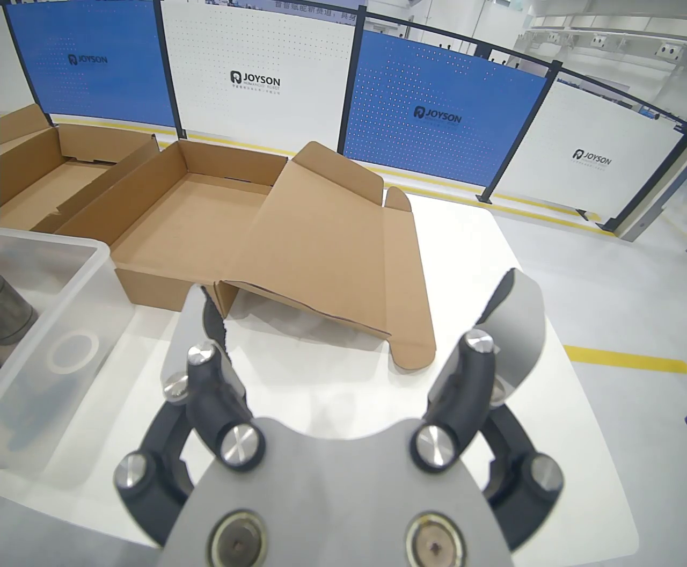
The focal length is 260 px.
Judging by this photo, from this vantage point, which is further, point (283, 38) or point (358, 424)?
point (283, 38)

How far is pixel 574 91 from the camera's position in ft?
5.90

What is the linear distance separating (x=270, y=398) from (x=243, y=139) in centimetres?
267.2

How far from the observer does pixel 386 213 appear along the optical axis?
1.689 ft

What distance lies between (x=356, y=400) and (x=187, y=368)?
224 mm

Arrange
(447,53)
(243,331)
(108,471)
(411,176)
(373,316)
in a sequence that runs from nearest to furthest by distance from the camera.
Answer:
1. (108,471)
2. (243,331)
3. (373,316)
4. (447,53)
5. (411,176)

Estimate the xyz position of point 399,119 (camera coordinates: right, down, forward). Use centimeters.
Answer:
(47.8, -129.6, 214.4)

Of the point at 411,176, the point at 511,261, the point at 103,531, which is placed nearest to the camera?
the point at 103,531

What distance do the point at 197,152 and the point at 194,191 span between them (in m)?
0.08

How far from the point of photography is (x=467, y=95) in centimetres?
196.2

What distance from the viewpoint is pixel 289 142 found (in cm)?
236.9

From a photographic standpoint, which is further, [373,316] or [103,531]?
[373,316]

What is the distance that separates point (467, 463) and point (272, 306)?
0.27 metres

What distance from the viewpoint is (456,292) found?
15.68 inches

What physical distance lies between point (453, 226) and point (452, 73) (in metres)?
2.04

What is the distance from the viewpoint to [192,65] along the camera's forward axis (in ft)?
6.41

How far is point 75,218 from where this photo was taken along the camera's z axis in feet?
0.97

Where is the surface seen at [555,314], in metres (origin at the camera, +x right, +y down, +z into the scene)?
(1.252, 0.247, 1.463)

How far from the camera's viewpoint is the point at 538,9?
2129 mm

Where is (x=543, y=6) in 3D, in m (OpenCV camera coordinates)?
(1.871, -2.487, 2.106)

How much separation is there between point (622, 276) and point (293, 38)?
10.135ft

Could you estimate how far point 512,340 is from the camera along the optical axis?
8.1cm
